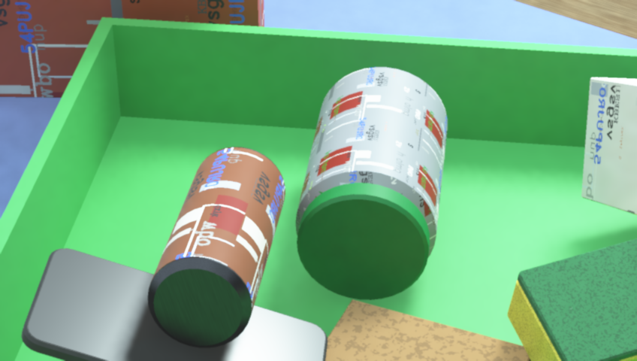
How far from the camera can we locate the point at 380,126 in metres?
0.88

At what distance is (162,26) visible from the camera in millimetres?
992

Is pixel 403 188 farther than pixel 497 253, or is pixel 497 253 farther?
pixel 497 253

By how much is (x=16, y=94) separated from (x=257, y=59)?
7.29 inches

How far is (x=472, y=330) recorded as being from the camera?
0.85 m

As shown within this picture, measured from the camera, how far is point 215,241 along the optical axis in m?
0.76

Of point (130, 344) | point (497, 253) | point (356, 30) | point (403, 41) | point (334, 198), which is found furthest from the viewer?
point (356, 30)

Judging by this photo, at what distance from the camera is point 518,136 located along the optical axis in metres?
1.00

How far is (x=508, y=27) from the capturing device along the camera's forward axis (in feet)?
3.75

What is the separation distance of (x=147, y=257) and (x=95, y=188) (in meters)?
0.08

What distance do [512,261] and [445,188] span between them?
8.4 centimetres

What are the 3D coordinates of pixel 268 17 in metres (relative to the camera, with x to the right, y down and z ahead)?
(-0.039, -0.125, 1.156)

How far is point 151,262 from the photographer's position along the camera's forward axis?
0.90 metres

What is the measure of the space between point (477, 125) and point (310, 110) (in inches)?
4.43

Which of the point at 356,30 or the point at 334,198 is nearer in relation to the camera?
the point at 334,198

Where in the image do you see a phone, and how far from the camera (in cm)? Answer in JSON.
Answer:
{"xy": [125, 328], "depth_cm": 75.9}

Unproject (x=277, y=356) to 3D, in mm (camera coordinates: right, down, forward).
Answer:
(-21, 91, 779)

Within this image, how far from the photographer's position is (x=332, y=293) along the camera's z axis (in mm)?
877
